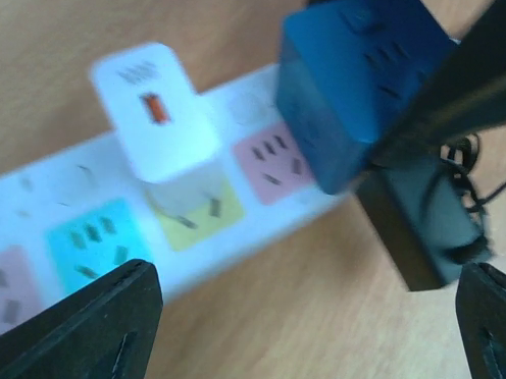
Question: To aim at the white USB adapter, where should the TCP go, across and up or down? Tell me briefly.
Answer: 4.7 cm left and 1.6 cm up should do it.

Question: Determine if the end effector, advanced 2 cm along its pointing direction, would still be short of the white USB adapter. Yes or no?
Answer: yes

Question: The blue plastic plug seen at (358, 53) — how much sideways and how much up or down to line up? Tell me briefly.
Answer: Move the gripper 1.7 cm right and 3.8 cm up.

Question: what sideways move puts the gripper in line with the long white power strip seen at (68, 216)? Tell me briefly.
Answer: Around 10.0 cm left.

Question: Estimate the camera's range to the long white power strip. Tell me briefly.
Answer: 16.4 cm.

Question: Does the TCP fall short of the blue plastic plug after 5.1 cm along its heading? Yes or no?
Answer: yes

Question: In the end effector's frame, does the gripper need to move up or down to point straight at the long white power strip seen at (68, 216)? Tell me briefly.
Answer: Shift down.

